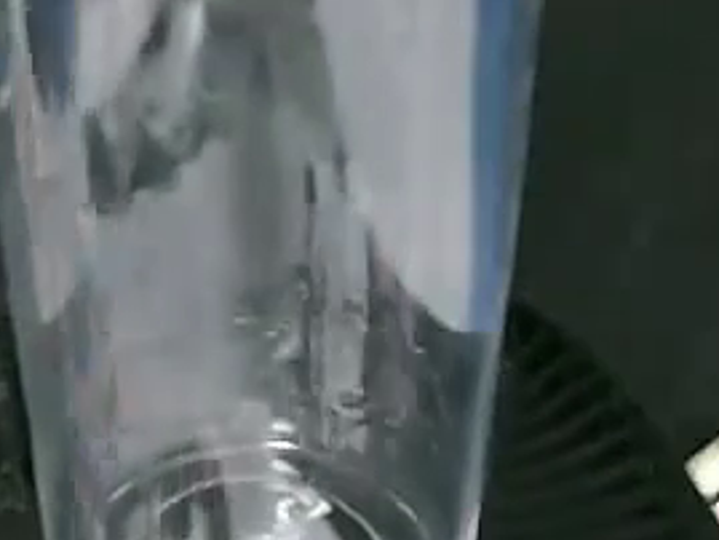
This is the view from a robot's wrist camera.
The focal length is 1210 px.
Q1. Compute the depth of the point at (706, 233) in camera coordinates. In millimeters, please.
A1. 203 mm

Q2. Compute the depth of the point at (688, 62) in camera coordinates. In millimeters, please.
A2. 189 mm

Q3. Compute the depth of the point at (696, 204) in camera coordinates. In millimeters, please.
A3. 200 mm

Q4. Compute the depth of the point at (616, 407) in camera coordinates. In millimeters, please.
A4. 113 mm

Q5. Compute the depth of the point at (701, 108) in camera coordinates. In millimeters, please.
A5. 193 mm

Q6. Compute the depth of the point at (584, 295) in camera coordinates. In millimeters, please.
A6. 204 mm

